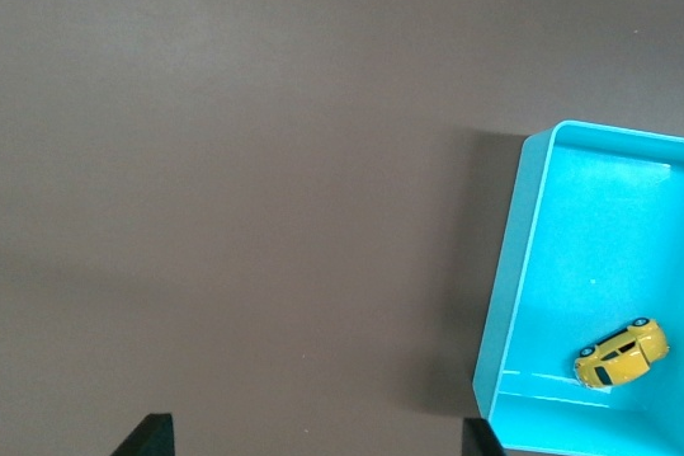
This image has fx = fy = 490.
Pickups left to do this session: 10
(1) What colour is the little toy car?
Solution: Yellow
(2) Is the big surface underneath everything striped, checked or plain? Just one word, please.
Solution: Plain
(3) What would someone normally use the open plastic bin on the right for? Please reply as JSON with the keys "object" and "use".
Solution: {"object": "plastic bin", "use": "holding or storing small items"}
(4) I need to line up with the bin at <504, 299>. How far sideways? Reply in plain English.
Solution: To be in line with the bin at <504, 299>, the fingertips should slide 16.5 centimetres to the right.
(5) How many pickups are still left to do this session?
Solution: 10 pickups
